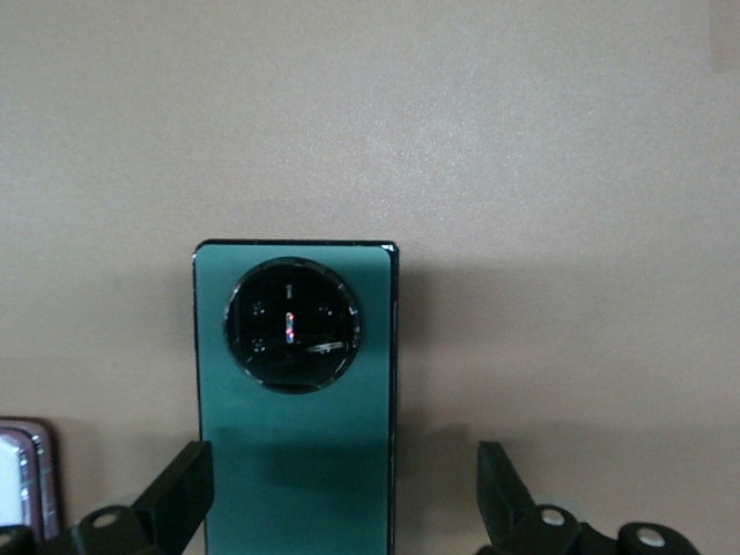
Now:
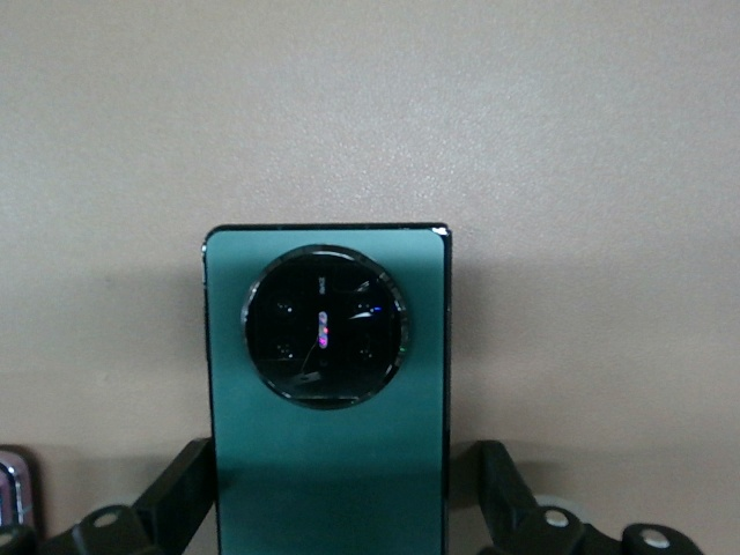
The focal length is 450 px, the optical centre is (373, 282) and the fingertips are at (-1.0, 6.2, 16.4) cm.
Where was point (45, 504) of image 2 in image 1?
[63, 468]
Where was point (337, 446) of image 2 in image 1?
[301, 424]
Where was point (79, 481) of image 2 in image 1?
[91, 450]
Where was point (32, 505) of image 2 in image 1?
[52, 469]
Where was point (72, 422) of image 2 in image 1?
[85, 400]
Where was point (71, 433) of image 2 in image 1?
[84, 409]
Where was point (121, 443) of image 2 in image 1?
[126, 419]
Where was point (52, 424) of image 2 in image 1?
[68, 402]
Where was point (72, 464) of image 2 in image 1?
[85, 435]
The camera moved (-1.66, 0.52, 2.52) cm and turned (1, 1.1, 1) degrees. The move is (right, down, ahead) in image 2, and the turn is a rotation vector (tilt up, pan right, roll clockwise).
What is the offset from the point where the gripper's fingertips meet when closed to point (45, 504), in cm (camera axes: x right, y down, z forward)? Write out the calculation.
In image 1: (63, 468)
Lens distortion: small
Corrected for the turn = (63, 468) rotated by (-1, -1.1, -1) degrees = (51, 485)
Parallax in y = 485 - 504 = -19 px
Pixels from centre = 485 - 282 = 203 px
Depth = (focal length × move down - pixels from centre × move ahead) / parallax = (450 × 0.52 - 203 × 2.52) / (-19) = (234 - 511.56) / (-19) = -277.56 / (-19) = 14.6 cm
Right of the camera ≈ -10.8 cm
Down from the camera ≈ 7.3 cm
Offset = (right, down, depth) - fingertips = (-10.8, 7.3, 14.6) - (-1.0, 6.2, 16.4) = (-9.8, 1.1, -1.8) cm
Between the fingers? no
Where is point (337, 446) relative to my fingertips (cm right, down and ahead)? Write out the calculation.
In image 1: (301, 424)
Lens distortion: small
Corrected for the turn = (301, 424) rotated by (-1, -1.1, -1) degrees = (294, 434)
Parallax in x = 294 - 337 = -43 px
Pixels from centre = 294 - 373 = -79 px
Depth = (focal length × move right - pixels from centre × move ahead) / parallax = (450 × (-1.66) - (-79) × 2.52) / (-43) = (-747 - (-199.08)) / (-43) = -547.92 / (-43) = 12.7 cm
Right of the camera = (x - centre x) × depth / focal length = (337 - 373) × 12.7 / 450 = -1.0 cm
Down from the camera = (y - centre y) × depth / focal length = (446 - 282) × 12.7 / 450 = 4.6 cm
Offset = (right, down, depth) - fingertips = (-1.0, 4.6, 12.7) - (-1.0, 6.2, 16.4) = (0.0, -1.6, -3.7) cm
Between the fingers? no
